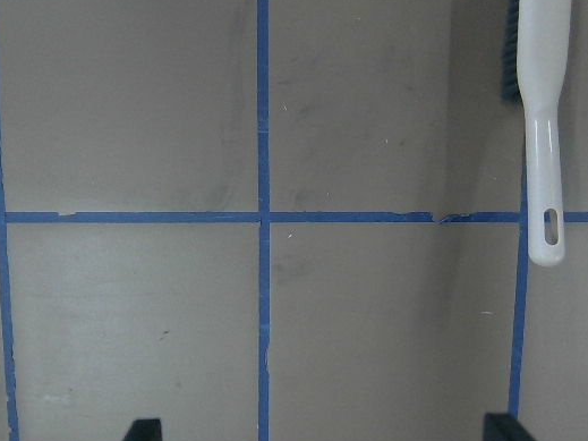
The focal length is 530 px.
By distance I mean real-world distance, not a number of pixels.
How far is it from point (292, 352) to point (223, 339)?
0.218 ft

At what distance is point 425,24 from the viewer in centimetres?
46.6

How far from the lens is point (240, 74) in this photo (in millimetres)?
469

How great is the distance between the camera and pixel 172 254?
0.48 metres

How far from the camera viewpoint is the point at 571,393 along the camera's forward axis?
1.640 ft

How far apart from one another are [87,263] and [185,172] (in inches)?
4.93

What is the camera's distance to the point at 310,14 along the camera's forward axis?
0.46m

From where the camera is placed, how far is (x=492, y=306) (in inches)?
19.34

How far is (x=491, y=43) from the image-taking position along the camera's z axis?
0.47 metres

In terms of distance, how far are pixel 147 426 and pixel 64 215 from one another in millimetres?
389

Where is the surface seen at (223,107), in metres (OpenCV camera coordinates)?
(-0.063, -0.101, 0.472)

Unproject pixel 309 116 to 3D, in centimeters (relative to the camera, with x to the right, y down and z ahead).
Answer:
(1.4, -9.3, 47.3)

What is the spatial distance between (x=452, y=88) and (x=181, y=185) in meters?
0.26

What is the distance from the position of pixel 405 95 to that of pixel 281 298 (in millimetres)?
214

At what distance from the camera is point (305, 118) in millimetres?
473

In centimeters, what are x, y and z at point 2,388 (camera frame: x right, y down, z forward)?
(-28.2, 16.2, 49.5)

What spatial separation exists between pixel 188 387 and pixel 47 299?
6.18 inches

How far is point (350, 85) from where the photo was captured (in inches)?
18.53
